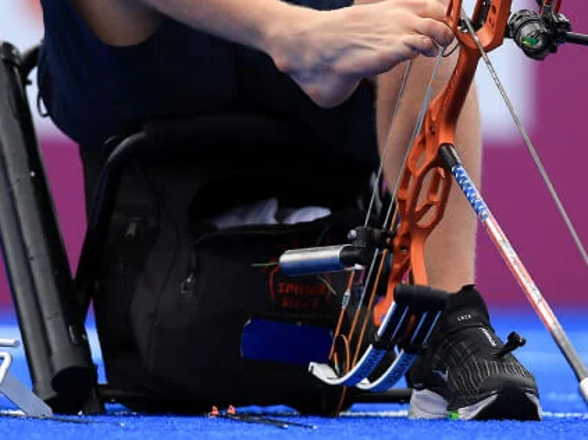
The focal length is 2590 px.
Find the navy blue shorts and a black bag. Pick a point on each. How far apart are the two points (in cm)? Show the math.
Navy blue shorts: pixel (196, 63), depth ≈ 297.3 cm
Black bag: pixel (218, 283), depth ≈ 296.8 cm
Difference in the image plane ≈ 25.4 cm
Depth difference = 297.3 - 296.8 = 0.5 cm
Total distance = √(difference in the image plane² + depth difference²) = √(25.4² + 0.5²) = 25.4 cm
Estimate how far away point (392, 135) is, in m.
2.874
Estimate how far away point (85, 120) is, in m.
3.097
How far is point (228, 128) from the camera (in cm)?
299.0
